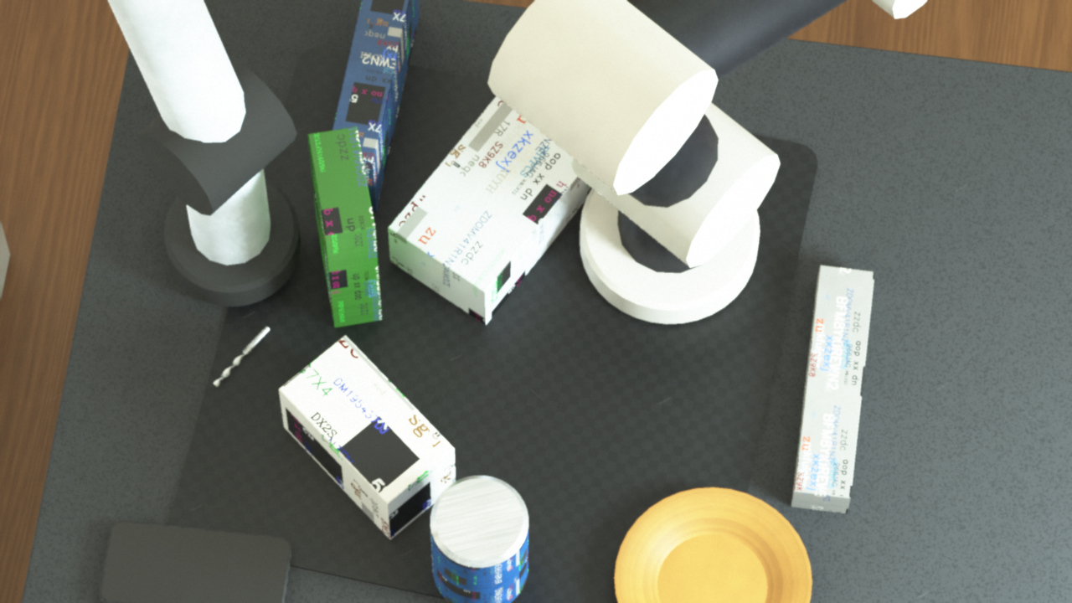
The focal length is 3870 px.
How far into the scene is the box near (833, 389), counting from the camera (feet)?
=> 10.0 ft
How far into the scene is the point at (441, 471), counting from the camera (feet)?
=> 9.8 ft
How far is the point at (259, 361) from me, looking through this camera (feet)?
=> 10.1 ft
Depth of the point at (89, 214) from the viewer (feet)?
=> 12.7 ft
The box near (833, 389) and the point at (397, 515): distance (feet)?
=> 1.2 ft
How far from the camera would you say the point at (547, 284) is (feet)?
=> 10.2 ft
